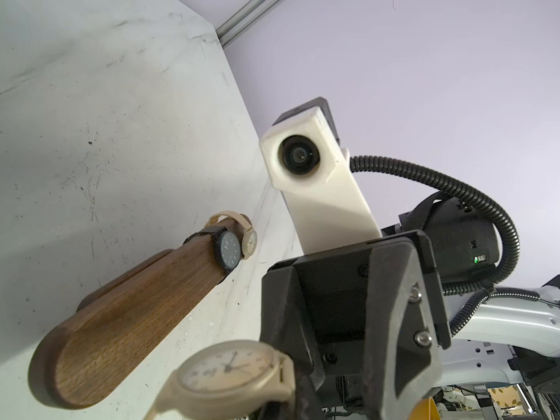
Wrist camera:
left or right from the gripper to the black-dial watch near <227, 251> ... left
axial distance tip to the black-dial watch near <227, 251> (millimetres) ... 192
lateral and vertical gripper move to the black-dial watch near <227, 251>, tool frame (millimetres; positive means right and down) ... [-73, 56]
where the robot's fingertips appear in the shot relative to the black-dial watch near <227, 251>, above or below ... below
